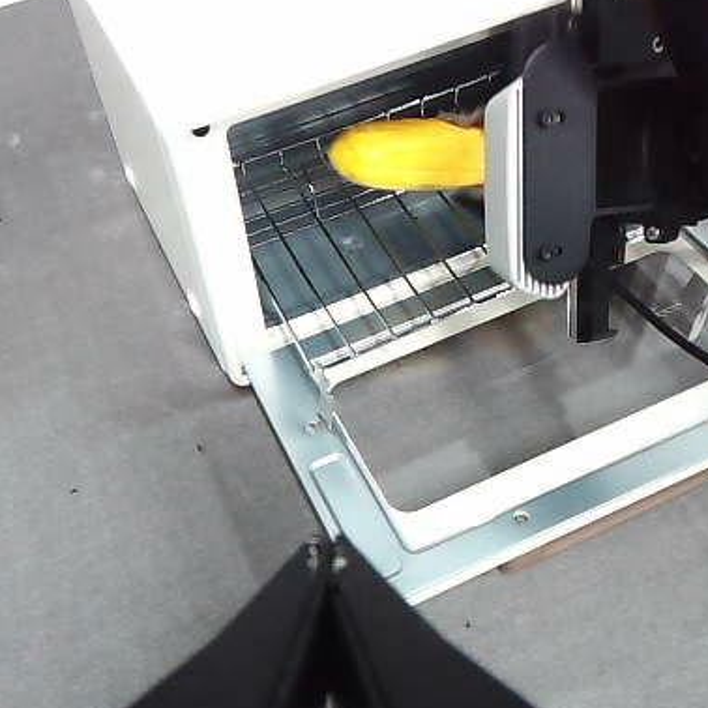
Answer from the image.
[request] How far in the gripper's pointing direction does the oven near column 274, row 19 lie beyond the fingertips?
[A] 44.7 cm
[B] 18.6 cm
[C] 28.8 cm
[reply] [C]
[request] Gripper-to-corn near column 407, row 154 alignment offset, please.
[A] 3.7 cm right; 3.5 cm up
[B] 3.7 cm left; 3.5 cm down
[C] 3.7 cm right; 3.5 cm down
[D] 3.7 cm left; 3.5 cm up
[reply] [A]
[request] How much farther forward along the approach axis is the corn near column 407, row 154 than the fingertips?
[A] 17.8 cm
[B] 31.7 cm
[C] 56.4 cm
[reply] [B]
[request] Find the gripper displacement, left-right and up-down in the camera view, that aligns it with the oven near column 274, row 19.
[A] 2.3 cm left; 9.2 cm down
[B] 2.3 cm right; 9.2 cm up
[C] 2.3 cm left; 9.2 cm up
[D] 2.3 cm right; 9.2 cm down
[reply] [C]
